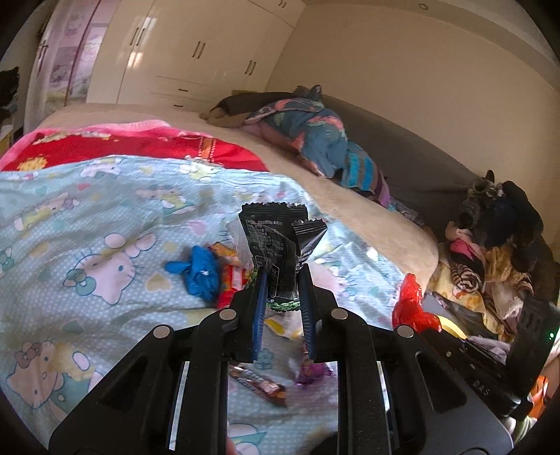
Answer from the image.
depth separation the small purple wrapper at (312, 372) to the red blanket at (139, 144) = 0.33 m
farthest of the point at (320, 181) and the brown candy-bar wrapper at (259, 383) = the point at (320, 181)
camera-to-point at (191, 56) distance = 1.82 m
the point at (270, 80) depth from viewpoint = 2.69 m
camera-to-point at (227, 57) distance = 2.09 m
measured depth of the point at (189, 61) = 1.85 m
